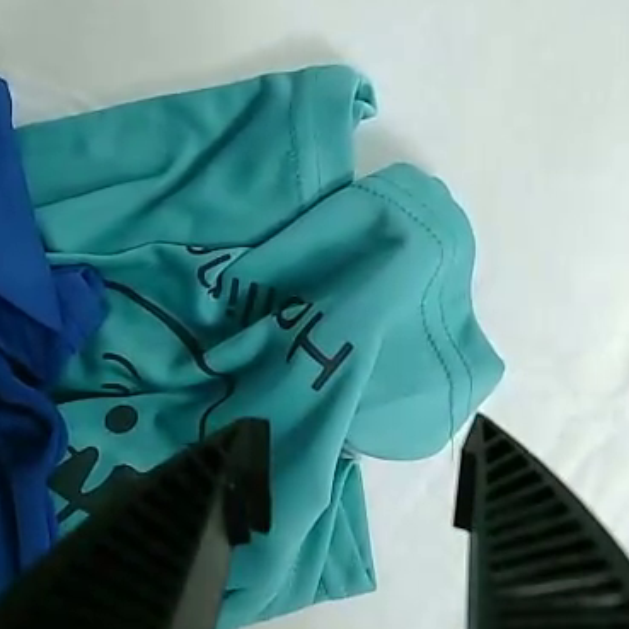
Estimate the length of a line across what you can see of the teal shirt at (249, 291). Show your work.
Real span ≈ 17.6 cm
Opposite edges: (208, 89), (313, 602)
Apparent span = √((313 − 208)² + (602 − 89)²) = 524 px
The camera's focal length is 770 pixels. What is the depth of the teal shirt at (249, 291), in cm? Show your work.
Depth = focal length × real span ÷ apparent span = 770 × 17.6 ÷ 524 = 25.9 cm
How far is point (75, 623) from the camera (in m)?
0.09
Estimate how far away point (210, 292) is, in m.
0.25
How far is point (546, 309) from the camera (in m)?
0.26
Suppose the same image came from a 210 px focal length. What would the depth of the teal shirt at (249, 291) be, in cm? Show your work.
Depth = focal length × real span ÷ apparent span = 210 × 17.6 ÷ 524 = 7.1 cm
